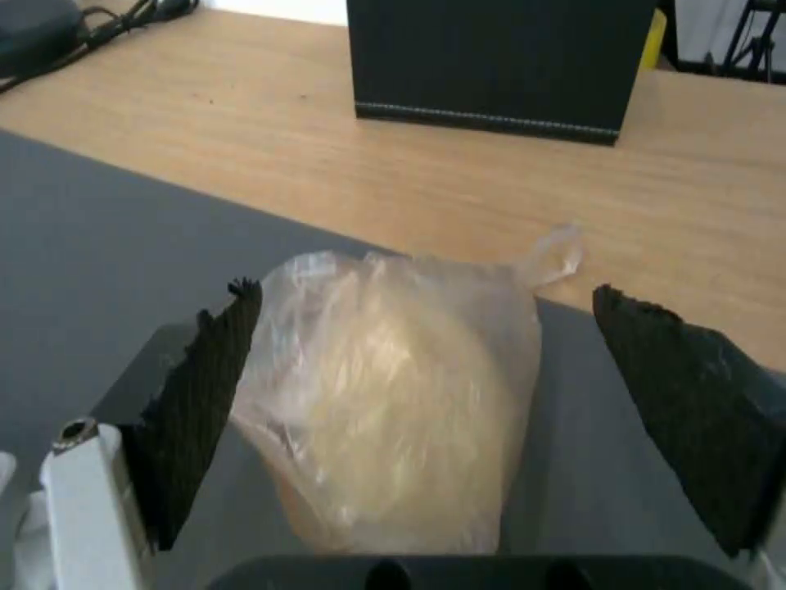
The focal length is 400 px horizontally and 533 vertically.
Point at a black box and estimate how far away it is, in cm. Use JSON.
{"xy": [499, 65], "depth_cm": 27.3}
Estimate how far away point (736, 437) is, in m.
0.075
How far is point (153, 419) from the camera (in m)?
0.070
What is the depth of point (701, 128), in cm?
29.1
